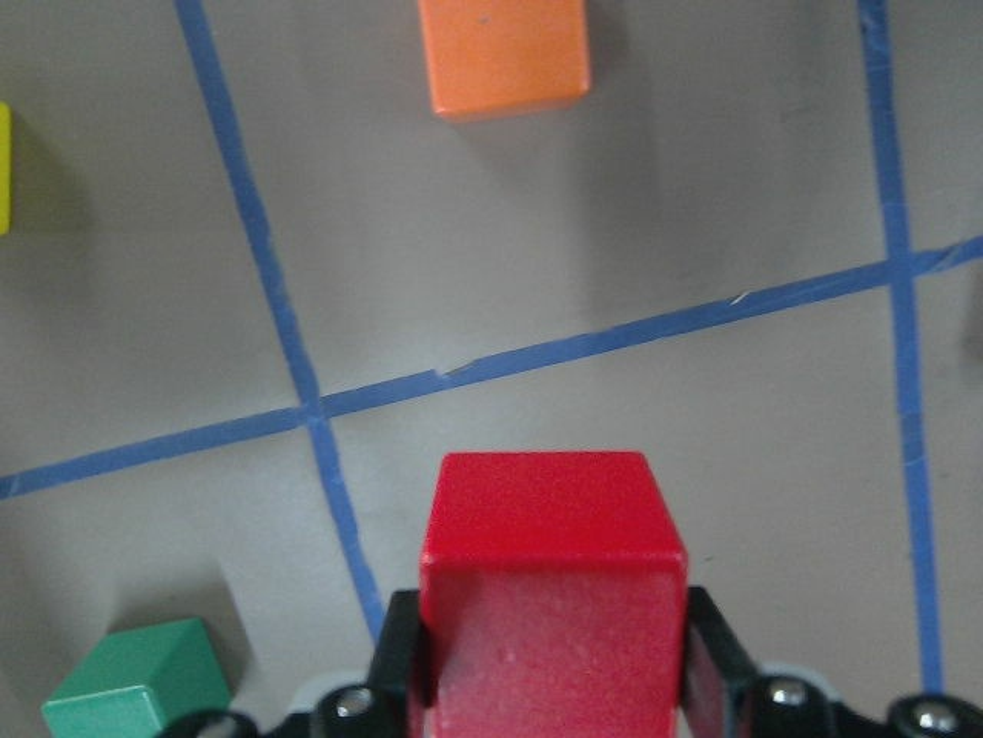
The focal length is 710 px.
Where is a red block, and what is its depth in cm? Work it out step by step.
Location: (555, 557)
Edges: (421, 595), (685, 595)
Apparent size = 685 - 421 = 264 px
Physical size: about 4.9 cm
Depth = focal length * physical size / apparent size = 710 * 4.9 / 264 = 13.2 cm
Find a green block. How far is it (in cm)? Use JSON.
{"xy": [145, 677], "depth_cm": 28.8}
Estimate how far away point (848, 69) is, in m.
0.27
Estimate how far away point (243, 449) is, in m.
0.31
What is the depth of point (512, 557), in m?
0.13
